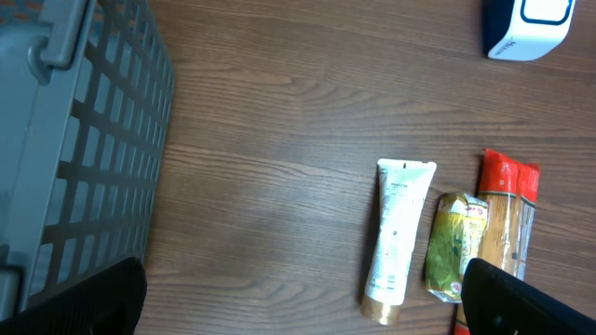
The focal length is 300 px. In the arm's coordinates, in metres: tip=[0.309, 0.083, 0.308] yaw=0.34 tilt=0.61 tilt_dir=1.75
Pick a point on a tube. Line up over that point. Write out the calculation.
Tube: pixel (404, 175)
Spot straight below the gripper: (272, 226)
Gap right in the image ≈ 0.171 m
Gap up in the image ≈ 0.068 m
Image right, in the arm's axes = (cos(yaw), sin(yaw)) = (cos(0.34), sin(0.34)) = (0.943, 0.333)
Image up, in the arm's axes = (-sin(yaw), cos(yaw)) = (-0.333, 0.943)
Move = gap right × image right + gap up × image up = 0.171 × (0.943, 0.333) + 0.068 × (-0.333, 0.943) = (0.139, 0.121) m
Goal = tip + move = (0.309, 0.083) + (0.139, 0.121) = (0.448, 0.204) m
Distance to move = √(0.139² + 0.121²) = 0.184 m
Already lined up (within 0.02 m)? 0.184 ≥ 0.02, so no
